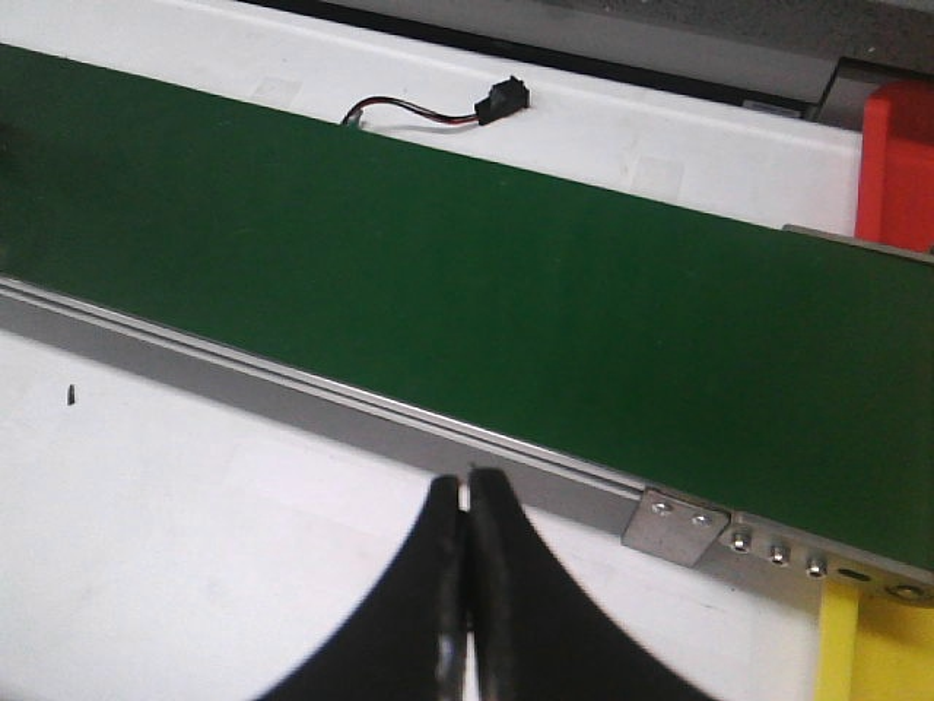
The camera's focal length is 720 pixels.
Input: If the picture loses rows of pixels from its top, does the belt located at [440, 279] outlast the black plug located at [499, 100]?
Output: Yes
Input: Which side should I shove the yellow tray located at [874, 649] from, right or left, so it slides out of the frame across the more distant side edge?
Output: Right
